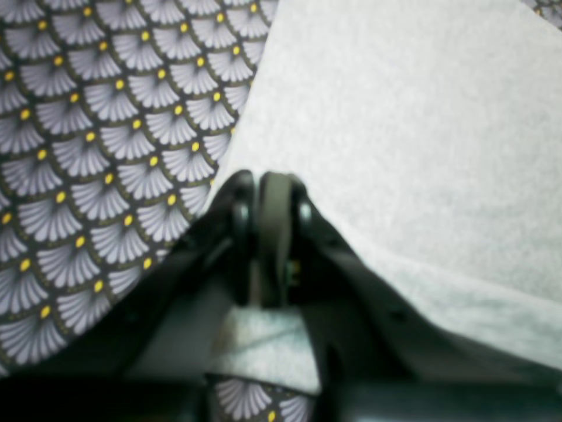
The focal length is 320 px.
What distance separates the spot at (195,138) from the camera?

Roughly 20.2 centimetres from the viewpoint.

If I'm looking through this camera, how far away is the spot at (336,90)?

I'd say 23.7 centimetres.

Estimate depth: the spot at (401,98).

The camera is 24.9 centimetres from the spot at (401,98).

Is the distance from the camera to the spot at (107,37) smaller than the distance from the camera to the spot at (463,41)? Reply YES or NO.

YES

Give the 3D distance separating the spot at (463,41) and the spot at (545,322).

That's roughly 22.8 centimetres.

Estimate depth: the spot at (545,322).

I'd estimate 21.9 centimetres.

